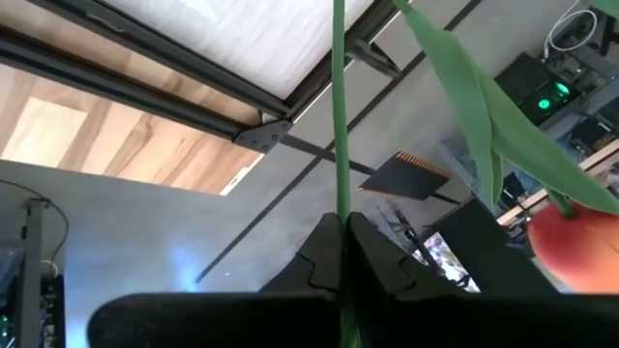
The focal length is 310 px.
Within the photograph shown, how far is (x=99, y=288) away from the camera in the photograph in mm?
2120

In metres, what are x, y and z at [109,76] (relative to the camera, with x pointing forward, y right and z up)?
(0.273, -0.181, 0.088)

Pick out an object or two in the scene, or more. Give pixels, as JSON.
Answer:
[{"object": "thin green stem", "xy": [338, 116]}]

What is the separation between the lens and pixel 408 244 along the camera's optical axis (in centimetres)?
340.4

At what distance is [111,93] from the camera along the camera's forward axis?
0.918 ft

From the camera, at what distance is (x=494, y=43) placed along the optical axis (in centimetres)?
197.0

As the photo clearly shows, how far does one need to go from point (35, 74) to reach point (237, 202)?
6.134ft

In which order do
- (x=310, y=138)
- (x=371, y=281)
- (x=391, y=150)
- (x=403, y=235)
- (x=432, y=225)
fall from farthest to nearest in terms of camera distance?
(x=432, y=225)
(x=403, y=235)
(x=391, y=150)
(x=310, y=138)
(x=371, y=281)

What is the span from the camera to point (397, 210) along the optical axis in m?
3.586

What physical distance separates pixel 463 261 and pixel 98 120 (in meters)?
5.001

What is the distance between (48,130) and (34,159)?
0.046 meters

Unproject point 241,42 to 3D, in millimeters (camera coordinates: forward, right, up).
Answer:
(314, -74, 135)

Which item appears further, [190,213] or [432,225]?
[432,225]

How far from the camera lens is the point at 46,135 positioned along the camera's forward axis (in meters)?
0.291

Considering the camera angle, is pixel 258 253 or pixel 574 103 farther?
pixel 258 253

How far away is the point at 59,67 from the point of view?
0.806 feet

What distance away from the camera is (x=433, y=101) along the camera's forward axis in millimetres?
2185

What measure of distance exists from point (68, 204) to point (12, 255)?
0.309m
